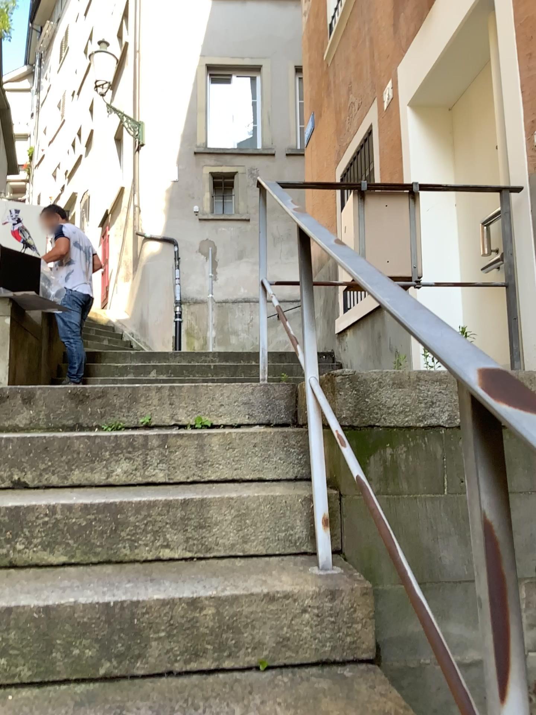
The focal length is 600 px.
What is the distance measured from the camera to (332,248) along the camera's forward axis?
1.31 metres

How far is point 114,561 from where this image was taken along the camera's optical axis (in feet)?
5.15

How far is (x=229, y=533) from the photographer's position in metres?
1.63

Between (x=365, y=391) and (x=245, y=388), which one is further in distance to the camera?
(x=245, y=388)

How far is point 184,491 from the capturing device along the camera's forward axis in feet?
5.68

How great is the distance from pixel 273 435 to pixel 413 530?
58 cm

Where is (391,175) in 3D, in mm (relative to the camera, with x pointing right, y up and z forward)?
(875, 1289, 4281)

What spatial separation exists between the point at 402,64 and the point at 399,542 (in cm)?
354

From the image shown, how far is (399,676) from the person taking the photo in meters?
1.67

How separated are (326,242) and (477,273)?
2.62 m

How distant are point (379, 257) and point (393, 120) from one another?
2.07 metres

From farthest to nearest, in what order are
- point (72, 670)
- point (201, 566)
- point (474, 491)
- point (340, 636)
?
point (201, 566) > point (340, 636) > point (72, 670) > point (474, 491)

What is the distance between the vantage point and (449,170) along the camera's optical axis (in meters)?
4.12

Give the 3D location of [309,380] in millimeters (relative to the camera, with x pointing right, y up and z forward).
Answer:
(104, -62, 1513)

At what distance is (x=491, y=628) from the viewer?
0.64 metres

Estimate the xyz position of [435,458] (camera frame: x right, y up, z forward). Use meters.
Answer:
(0.48, -0.29, 1.71)

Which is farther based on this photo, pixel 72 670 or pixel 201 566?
pixel 201 566

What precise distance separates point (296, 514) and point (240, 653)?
0.44 metres

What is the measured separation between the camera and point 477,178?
370 centimetres

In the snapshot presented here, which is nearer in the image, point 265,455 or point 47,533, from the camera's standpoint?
point 47,533

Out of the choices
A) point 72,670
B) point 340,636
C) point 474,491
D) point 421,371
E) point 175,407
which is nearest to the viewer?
point 474,491

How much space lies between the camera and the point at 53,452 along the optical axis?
1.91m

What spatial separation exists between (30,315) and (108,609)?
323 cm
